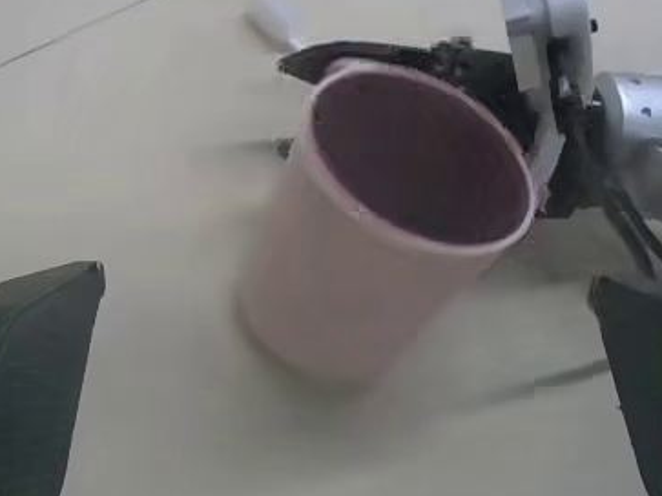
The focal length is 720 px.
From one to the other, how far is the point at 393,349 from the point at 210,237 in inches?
3.51

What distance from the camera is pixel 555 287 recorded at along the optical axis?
330 mm

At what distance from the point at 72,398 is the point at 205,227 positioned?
0.215 meters

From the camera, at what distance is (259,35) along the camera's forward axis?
0.388 metres

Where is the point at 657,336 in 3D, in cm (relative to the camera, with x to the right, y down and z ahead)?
(3.9, 1.1, 8.8)

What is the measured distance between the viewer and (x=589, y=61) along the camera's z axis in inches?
11.03

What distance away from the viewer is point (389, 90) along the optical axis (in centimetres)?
25.7

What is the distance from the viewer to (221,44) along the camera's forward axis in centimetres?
37.7

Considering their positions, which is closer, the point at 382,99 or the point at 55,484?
the point at 55,484

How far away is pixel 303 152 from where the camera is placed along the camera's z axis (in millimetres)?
227

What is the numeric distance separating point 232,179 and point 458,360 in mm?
125

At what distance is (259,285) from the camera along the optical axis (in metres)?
0.268

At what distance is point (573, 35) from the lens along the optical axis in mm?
270

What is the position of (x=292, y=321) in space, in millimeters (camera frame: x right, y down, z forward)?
(-14, 27, 261)

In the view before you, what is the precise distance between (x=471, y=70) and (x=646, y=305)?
22.7 cm

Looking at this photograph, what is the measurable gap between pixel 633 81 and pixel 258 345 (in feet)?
0.642

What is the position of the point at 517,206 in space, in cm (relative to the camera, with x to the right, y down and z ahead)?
(6.2, -1.4, 24.3)

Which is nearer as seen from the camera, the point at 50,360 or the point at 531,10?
the point at 50,360

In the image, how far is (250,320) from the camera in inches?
10.92

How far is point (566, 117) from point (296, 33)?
0.552ft
